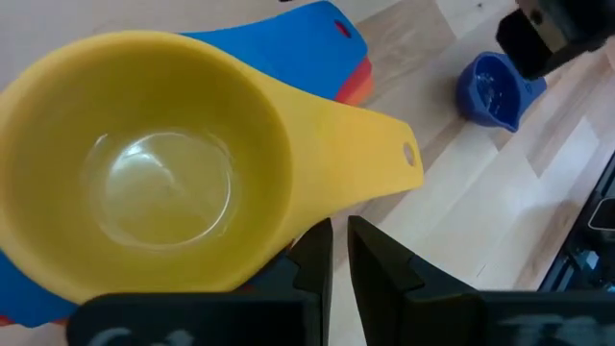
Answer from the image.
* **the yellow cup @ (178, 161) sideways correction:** 0.053m to the left
